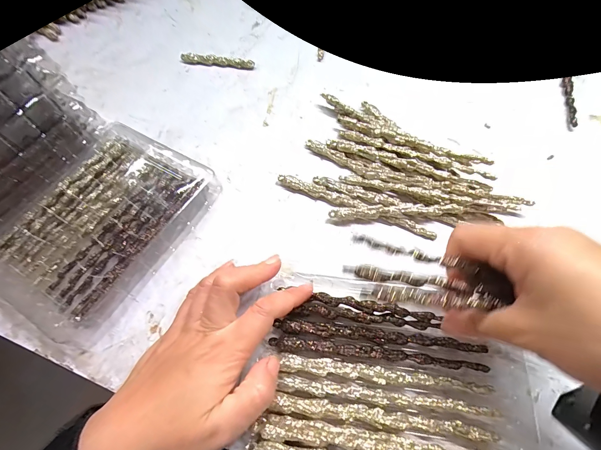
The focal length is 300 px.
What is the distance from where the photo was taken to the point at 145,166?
294 mm

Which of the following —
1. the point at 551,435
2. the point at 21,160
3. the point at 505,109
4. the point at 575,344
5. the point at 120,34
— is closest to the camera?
the point at 575,344

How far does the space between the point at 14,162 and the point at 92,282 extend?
13.5 cm

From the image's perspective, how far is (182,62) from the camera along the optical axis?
0.399m

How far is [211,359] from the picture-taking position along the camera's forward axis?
0.613 feet

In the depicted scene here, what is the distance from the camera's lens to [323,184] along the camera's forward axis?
28.9 centimetres

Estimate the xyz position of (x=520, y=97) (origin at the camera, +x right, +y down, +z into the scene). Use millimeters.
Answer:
(255, -149, 344)

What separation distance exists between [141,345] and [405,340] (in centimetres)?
20.4

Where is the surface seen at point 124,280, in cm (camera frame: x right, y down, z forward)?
(-14.8, 4.7, 25.0)

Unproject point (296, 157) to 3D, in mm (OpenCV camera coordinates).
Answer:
(-4, -74, 320)

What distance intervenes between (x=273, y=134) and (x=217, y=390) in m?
0.258

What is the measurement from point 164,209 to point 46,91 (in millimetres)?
151

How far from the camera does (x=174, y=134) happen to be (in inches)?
13.41

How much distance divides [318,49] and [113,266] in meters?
0.356

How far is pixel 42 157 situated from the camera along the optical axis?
291mm

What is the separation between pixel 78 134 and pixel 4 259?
0.136 metres

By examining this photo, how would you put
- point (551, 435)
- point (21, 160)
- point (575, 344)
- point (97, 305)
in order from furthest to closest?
point (21, 160)
point (97, 305)
point (551, 435)
point (575, 344)

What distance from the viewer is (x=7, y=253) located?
26.4 centimetres

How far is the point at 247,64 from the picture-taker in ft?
1.256

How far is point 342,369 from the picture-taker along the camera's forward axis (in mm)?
210

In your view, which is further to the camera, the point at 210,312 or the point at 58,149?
the point at 58,149

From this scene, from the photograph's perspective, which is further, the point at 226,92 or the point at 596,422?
the point at 226,92

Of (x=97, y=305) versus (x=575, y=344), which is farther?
(x=97, y=305)
